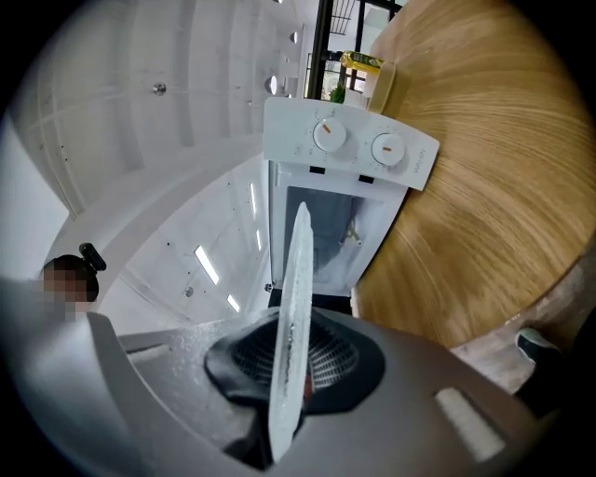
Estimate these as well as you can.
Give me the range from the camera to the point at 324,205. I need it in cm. 52.1 centimetres.
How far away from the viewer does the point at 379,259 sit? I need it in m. 0.302 metres.
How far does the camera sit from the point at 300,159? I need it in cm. 17.2 centimetres.
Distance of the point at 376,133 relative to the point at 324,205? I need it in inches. 15.2 inches.
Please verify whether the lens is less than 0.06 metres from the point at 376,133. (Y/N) N.
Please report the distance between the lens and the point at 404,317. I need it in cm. 18.7 centimetres.
